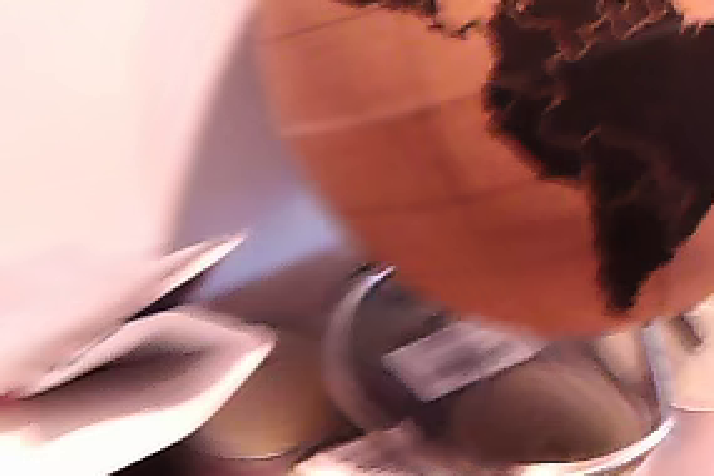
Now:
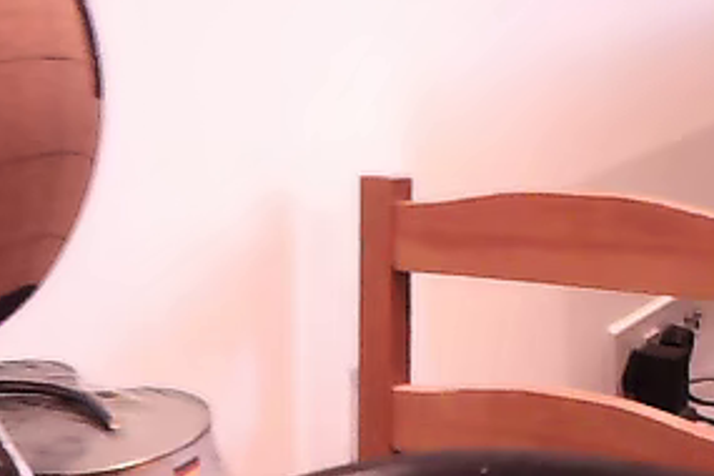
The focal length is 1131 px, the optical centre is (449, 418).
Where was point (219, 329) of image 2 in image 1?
out of view
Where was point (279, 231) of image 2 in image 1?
out of view
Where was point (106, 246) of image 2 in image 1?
hidden
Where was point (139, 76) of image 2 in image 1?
out of view
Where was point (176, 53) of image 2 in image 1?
out of view
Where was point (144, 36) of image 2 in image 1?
out of view
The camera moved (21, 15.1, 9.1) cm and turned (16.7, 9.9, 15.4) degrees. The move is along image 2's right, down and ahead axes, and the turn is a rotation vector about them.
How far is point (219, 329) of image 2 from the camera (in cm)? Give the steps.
In image 1: out of view, so can't triangulate
Depth ~ 90.2 cm
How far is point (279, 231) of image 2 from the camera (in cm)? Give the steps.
In image 1: out of view, so can't triangulate
Depth ~ 92.7 cm
